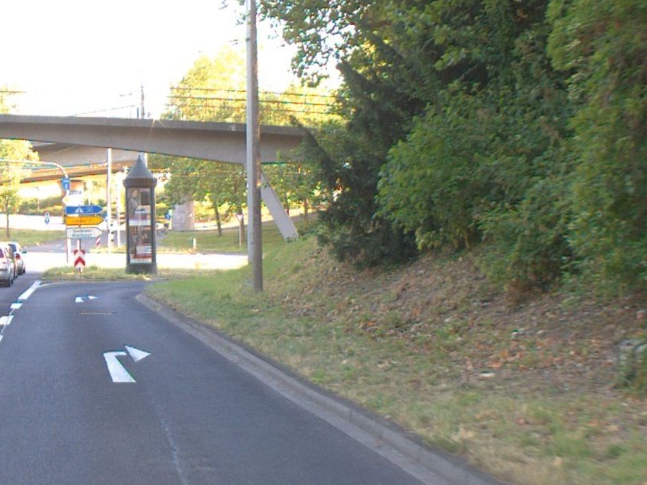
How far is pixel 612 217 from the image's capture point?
13.1 meters

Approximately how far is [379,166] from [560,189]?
26.9 ft

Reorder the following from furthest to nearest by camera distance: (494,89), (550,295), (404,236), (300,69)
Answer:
(300,69) > (404,236) > (494,89) > (550,295)

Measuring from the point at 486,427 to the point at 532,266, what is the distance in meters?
6.96

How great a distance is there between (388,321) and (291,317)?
3.34 meters

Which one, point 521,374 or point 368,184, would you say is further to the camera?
point 368,184

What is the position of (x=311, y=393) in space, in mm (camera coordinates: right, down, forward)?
(-126, 1443, 12692)

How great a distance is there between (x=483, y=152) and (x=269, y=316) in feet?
15.1

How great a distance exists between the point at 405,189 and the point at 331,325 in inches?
102

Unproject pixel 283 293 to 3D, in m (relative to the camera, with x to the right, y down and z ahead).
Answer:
(-0.87, 1.03, 26.78)

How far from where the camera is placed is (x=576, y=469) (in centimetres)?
748

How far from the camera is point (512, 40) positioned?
832 inches

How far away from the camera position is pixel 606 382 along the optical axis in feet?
36.6

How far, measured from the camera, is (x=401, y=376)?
12.7m

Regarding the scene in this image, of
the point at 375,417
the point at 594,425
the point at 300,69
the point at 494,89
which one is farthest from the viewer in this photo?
the point at 300,69

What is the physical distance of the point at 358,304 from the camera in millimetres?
21297

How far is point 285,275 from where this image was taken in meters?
30.5

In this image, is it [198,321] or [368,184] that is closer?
[198,321]

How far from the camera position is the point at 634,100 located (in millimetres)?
12995

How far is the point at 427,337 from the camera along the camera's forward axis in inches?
630

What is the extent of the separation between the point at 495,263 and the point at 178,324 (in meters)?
8.37

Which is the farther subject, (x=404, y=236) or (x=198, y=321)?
(x=404, y=236)

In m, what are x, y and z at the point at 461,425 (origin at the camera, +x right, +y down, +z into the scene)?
(1.00, 1.27, 9.37)
